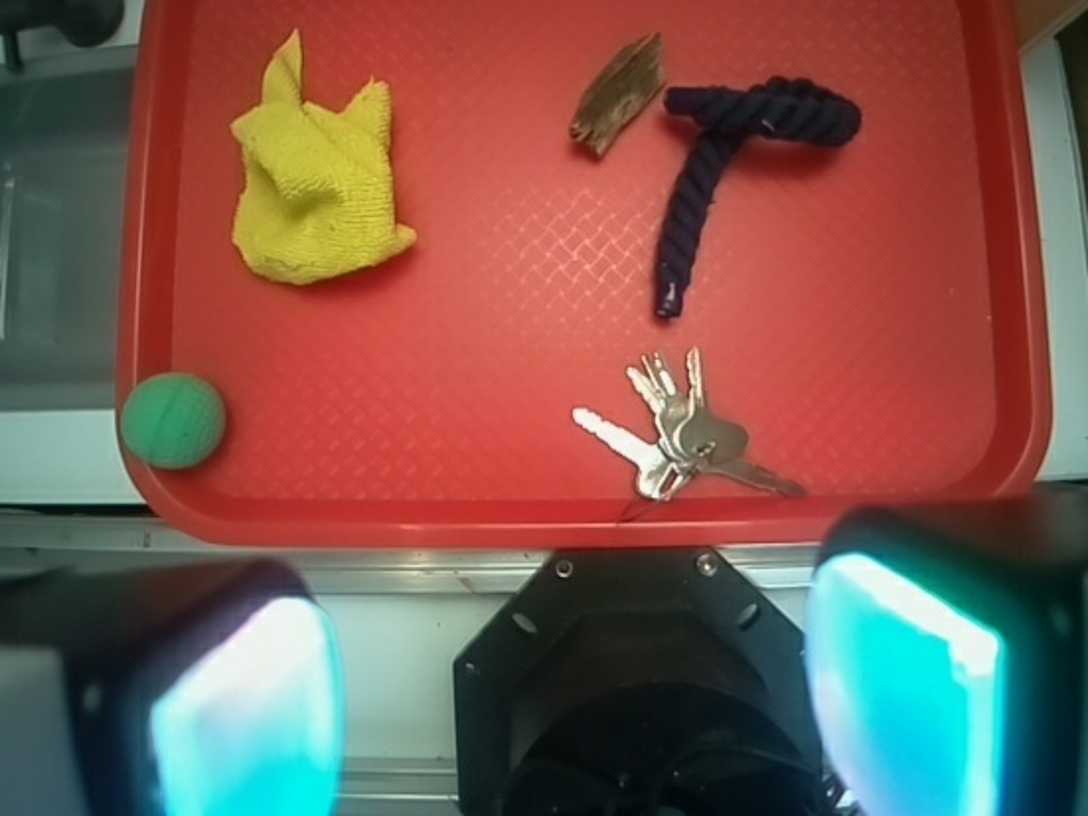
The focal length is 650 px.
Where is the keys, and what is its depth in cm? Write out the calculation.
Location: (678, 429)
Edge pixels: (636, 488), (730, 419)
Size in pixels = sqrt((730 - 636)^2 + (488 - 419)^2) = 117 px
True size: about 5.0 cm
Distance from the camera = focal length * true size / size in pixels = 650 * 5.0 / 117 = 27.8 cm
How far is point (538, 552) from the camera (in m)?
0.275
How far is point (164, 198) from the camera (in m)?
0.278
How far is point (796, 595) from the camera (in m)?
0.275
